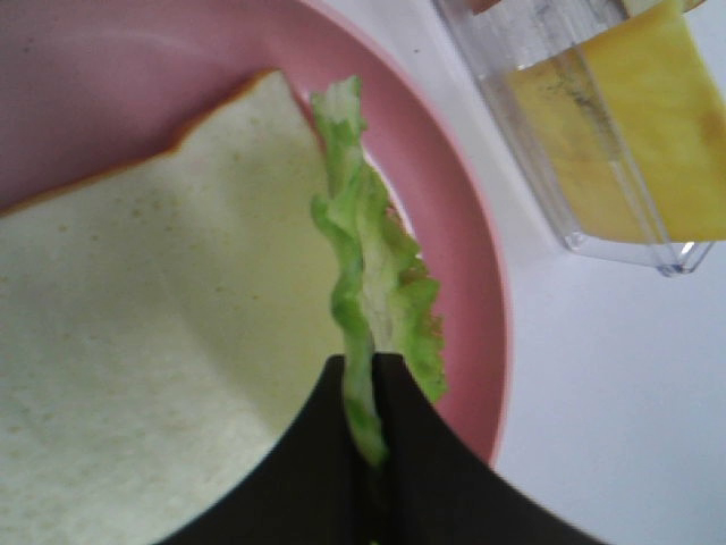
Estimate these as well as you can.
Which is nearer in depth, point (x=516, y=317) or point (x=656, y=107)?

Should be point (x=656, y=107).

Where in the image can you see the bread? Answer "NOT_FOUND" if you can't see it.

(x=137, y=329)

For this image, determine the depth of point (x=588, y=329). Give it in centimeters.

Somewhere near 26.2 centimetres.

